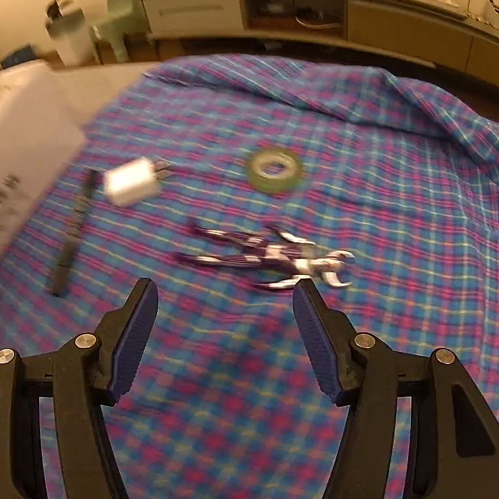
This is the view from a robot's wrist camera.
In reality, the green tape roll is 5.0 centimetres wide.
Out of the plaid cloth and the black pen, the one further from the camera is the black pen.
